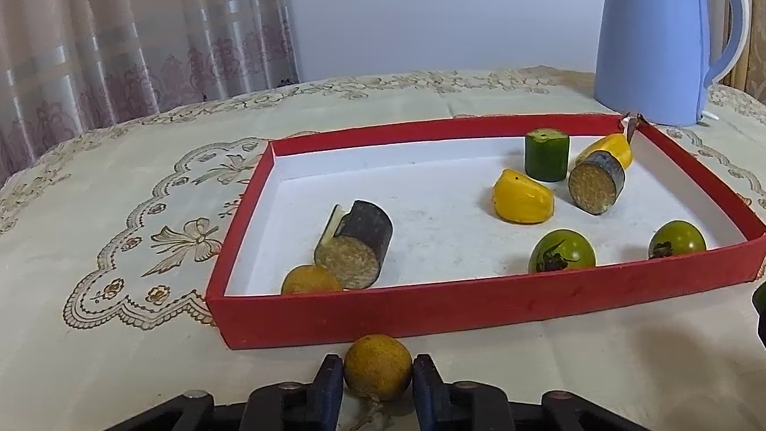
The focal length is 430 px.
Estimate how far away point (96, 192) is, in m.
0.385
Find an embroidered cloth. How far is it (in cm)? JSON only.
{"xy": [95, 202], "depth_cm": 36.3}
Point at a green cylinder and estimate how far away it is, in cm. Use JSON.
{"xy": [547, 155], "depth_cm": 28.4}
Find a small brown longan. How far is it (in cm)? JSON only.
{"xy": [311, 279], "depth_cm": 19.2}
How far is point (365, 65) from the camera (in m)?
1.225
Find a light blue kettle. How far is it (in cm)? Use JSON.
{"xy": [667, 30], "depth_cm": 35.3}
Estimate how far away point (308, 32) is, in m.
1.209
